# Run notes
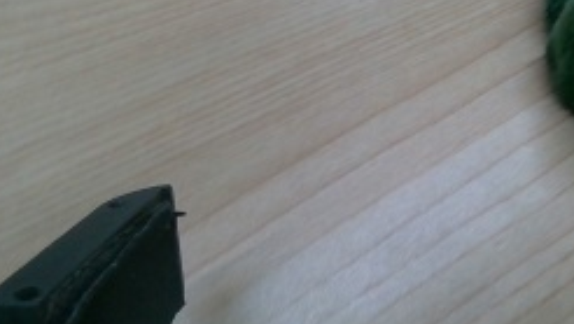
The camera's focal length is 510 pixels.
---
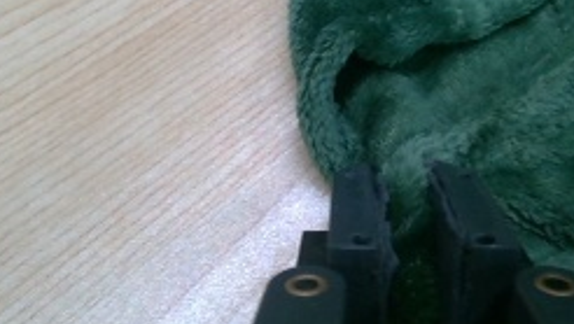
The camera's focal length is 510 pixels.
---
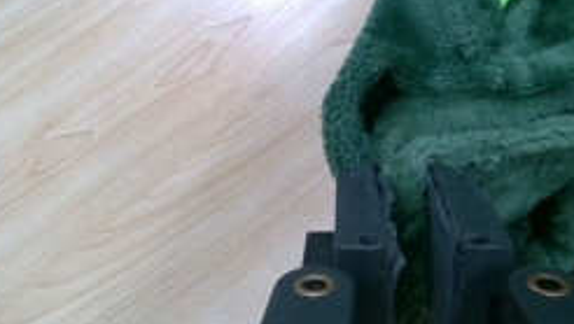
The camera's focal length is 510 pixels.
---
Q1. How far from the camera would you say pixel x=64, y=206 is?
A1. 23.3 centimetres

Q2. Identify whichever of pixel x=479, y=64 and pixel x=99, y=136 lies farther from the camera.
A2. pixel x=99, y=136

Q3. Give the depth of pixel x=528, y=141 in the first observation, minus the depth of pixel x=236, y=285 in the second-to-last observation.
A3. 2.6 centimetres

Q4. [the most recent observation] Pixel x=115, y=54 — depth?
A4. 27.8 centimetres

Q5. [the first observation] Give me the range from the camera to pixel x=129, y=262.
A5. 7.7 centimetres

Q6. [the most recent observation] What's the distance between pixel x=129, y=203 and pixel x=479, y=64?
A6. 16.9 centimetres

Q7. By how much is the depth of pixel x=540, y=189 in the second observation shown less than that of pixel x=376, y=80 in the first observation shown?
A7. 5.8 centimetres

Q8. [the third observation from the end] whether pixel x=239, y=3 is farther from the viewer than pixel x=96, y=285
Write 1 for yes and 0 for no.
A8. 1

